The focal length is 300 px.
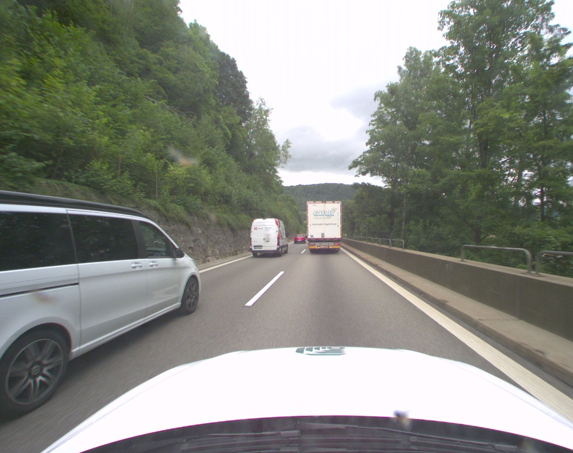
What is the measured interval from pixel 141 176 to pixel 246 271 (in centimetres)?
589

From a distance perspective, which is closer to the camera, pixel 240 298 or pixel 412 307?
pixel 412 307

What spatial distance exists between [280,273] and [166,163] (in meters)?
9.46

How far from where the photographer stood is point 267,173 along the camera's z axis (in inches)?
2549

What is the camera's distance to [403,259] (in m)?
11.2

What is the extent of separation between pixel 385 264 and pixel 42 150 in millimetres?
12158

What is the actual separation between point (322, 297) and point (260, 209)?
2725 centimetres

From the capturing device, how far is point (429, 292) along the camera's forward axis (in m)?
6.54

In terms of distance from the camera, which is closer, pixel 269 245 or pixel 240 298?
pixel 240 298

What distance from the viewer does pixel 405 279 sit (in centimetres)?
860

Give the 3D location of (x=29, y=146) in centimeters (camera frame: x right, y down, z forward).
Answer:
(-632, -196, 821)

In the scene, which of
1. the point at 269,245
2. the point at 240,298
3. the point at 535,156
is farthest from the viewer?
the point at 269,245

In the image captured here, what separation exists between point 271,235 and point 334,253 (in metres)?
6.04

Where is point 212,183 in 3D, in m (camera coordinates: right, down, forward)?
(-4.58, -2.64, 19.68)

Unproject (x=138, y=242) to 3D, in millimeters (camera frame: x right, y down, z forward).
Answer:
(-2145, 232, 4647)

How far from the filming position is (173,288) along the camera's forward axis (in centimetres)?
549

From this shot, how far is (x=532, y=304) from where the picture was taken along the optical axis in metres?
4.11

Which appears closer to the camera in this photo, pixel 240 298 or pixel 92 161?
pixel 240 298

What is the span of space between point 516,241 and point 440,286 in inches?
360

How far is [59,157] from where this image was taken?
8814 millimetres

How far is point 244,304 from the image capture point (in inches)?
260

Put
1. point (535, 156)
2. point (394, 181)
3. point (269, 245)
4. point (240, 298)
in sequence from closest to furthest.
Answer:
point (240, 298), point (535, 156), point (269, 245), point (394, 181)

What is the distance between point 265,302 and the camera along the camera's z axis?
669 centimetres
